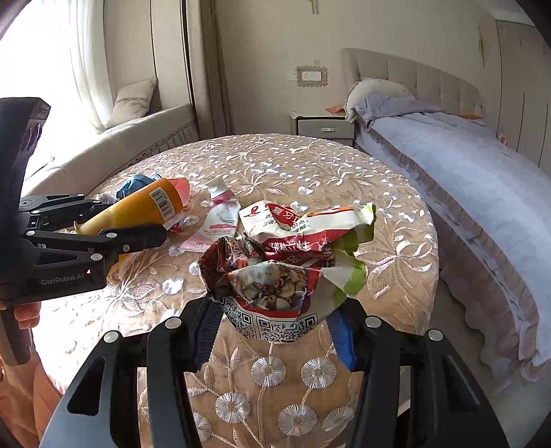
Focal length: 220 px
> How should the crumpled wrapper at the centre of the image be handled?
Gently, by a folded edge.
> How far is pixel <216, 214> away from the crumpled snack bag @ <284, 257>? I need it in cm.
23.5 cm
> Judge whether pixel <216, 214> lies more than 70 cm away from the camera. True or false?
False
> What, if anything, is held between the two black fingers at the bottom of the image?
A crumpled, shiny wrapper.
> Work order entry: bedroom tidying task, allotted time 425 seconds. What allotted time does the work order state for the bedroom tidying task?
The work order states an allotted time of 425 seconds.
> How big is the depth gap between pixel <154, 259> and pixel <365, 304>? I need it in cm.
6.3 cm
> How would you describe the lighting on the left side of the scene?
The left side is brightly lit by daylight coming through the window.
